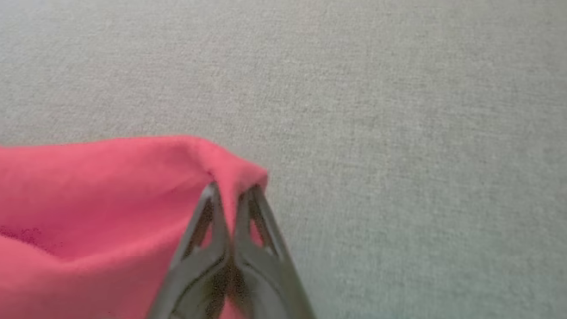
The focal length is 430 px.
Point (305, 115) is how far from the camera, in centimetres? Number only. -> 24.7
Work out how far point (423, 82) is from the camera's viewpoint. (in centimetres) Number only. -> 25.8
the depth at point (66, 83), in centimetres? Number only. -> 29.4
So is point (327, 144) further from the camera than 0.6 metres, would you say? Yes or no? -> no
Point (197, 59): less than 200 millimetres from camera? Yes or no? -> no
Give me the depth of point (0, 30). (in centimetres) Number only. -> 37.1
